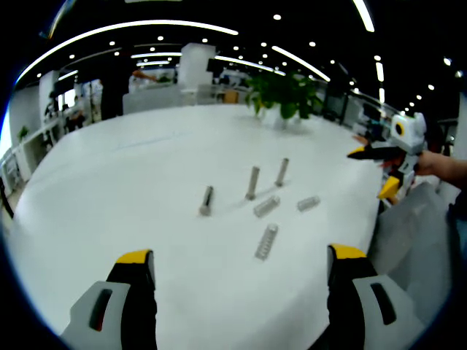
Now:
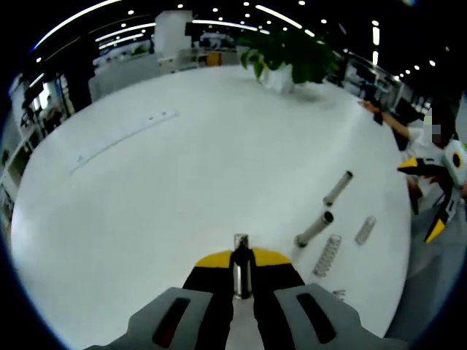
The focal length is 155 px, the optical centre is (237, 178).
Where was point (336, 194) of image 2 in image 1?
[281, 176]
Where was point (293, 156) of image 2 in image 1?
[262, 161]
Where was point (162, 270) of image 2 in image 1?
[165, 197]
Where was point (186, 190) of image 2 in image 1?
[190, 168]
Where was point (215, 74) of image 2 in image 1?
[227, 109]
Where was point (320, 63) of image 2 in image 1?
[306, 102]
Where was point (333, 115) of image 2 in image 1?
[314, 144]
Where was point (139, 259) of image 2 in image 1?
[152, 192]
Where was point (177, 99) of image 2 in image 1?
[193, 125]
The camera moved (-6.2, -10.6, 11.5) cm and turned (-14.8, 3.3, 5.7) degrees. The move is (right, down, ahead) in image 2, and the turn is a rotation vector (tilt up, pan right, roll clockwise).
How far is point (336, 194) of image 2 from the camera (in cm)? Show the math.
Same point in image 1: (281, 176)
Lens distortion: too large to triangulate
Depth by eye ≈ 16.8 cm
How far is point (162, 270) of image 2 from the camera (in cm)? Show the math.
Same point in image 1: (165, 197)
Lens distortion: too large to triangulate
Depth by eye ≈ 11.8 cm
